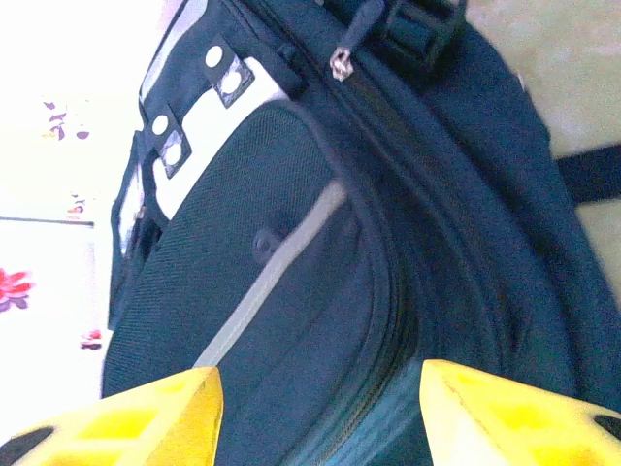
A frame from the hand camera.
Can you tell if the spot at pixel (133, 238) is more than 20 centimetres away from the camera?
yep
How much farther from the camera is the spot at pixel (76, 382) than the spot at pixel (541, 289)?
Looks like 52.3 centimetres.
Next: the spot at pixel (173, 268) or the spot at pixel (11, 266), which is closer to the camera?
I'd say the spot at pixel (173, 268).
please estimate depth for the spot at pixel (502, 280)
Around 14.1 centimetres.
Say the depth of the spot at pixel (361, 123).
Close to 16.6 centimetres.
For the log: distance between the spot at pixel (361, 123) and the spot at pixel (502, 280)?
The distance is about 8.6 centimetres.
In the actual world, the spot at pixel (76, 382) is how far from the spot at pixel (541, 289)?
I get 76.8 centimetres.
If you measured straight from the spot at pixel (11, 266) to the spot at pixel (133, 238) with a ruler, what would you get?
It comes to 55.7 centimetres.
